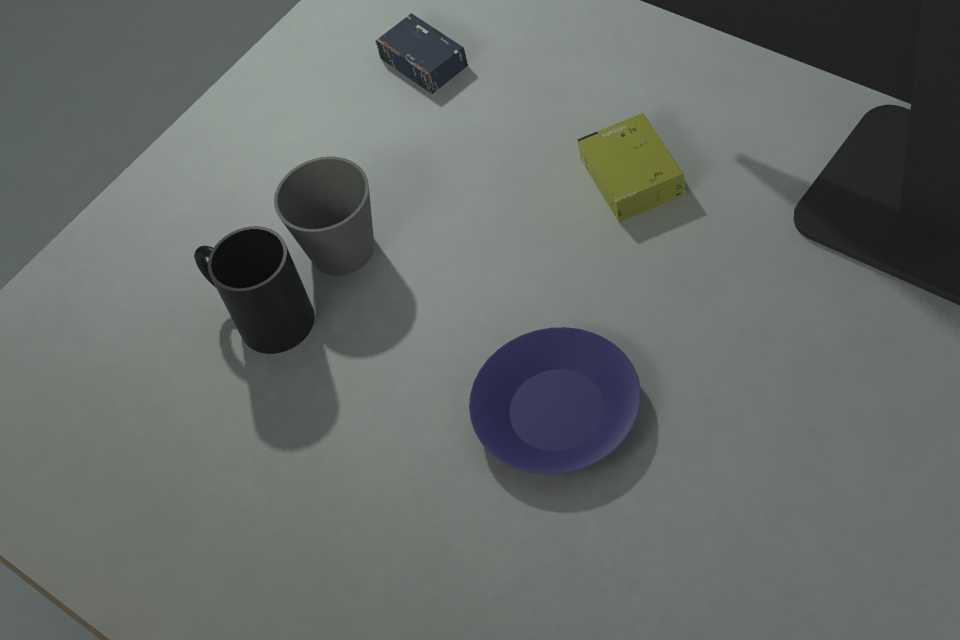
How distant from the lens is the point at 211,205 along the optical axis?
144.2cm

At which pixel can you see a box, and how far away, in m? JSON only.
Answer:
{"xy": [421, 53], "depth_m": 1.477}

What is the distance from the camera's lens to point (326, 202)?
1.376m

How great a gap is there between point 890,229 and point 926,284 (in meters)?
0.064

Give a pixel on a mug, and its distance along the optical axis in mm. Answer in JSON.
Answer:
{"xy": [267, 304], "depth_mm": 1271}

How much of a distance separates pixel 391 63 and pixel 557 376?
0.422 meters

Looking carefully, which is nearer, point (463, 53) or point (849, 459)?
point (849, 459)

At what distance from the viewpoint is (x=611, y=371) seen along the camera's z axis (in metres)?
1.244

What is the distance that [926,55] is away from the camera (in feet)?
3.703

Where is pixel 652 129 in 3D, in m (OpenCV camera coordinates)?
(0.158, -0.175, 1.368)

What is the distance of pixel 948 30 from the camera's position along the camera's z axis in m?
1.096

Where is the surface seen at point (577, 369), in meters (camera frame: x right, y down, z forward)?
(0.082, 0.042, 1.260)

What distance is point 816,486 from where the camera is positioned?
1.168 meters

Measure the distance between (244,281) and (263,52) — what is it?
328 mm

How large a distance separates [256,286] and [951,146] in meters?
0.577

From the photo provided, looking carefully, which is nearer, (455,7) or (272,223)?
(272,223)

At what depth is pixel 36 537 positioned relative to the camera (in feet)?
4.122

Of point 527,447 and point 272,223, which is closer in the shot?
point 527,447

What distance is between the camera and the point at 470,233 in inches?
53.94
